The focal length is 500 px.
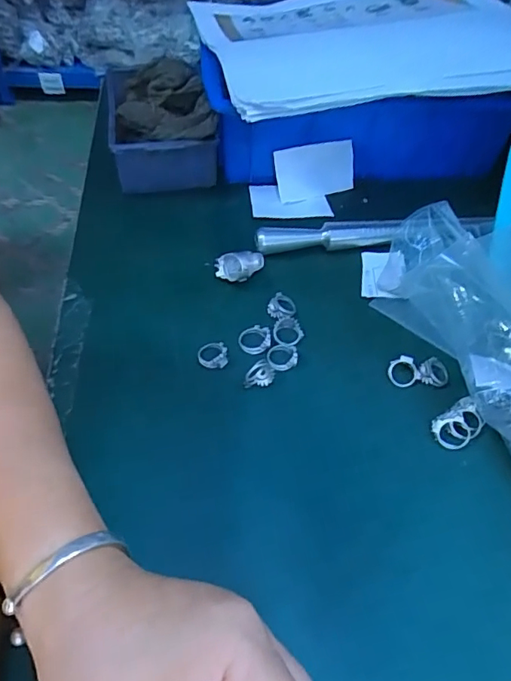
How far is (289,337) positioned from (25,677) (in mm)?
251

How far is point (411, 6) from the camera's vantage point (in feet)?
1.589

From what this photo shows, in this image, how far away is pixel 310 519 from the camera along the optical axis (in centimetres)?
30.0

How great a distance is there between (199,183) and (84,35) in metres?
1.828

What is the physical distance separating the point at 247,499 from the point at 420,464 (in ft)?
0.370

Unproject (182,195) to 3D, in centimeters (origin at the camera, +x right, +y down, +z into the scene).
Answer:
(-7.1, -14.0, 48.5)

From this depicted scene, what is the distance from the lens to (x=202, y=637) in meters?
0.168

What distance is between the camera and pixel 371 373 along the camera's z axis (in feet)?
1.180

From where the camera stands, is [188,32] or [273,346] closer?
[273,346]

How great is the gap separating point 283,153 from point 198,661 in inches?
15.50

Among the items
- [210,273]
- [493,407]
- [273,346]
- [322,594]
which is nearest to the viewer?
[322,594]

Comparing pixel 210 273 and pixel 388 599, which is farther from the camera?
pixel 210 273

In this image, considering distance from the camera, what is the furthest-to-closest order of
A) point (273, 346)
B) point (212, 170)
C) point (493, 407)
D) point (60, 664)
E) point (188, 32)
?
1. point (188, 32)
2. point (212, 170)
3. point (273, 346)
4. point (493, 407)
5. point (60, 664)

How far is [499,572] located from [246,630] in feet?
0.618

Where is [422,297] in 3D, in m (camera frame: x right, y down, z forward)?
(0.100, -0.026, 0.301)

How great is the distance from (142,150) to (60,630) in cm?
37.1

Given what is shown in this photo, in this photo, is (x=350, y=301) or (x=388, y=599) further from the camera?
(x=350, y=301)

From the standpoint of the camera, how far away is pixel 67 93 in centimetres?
196.5

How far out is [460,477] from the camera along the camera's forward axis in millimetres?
319

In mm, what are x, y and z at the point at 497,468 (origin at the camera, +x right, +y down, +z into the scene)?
(155, 83, 323)

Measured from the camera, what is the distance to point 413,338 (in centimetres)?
38.0

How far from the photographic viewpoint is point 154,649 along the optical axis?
6.53 inches

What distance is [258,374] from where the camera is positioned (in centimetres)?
35.2
